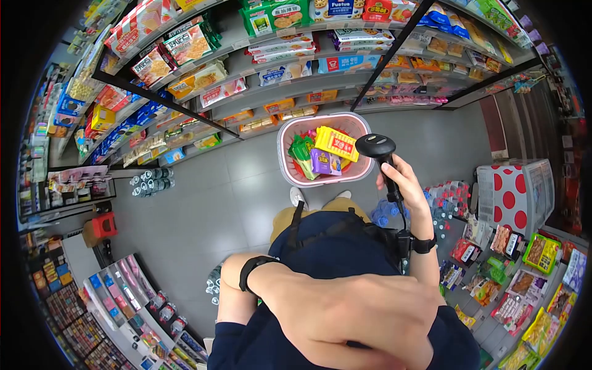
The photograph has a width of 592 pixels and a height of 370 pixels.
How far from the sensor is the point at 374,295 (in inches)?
3.98

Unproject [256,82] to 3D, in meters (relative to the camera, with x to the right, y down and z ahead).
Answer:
(-0.229, -0.506, 0.736)

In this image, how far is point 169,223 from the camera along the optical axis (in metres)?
1.83

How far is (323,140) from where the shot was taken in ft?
2.64

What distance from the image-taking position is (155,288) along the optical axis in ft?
4.93

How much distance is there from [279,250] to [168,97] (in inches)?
30.22

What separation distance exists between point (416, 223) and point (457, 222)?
1396 mm

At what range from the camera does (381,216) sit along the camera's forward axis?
1387mm

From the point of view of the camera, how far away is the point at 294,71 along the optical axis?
0.69 metres

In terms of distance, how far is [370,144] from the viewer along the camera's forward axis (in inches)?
14.91

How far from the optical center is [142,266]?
4.802 ft

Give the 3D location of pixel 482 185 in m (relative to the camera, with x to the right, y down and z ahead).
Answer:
(1.982, -0.092, 1.426)

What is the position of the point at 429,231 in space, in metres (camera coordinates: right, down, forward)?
(0.277, 0.085, 0.355)

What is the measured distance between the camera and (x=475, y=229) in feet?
2.96

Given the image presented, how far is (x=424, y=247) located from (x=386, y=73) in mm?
961

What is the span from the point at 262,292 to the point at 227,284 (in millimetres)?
179
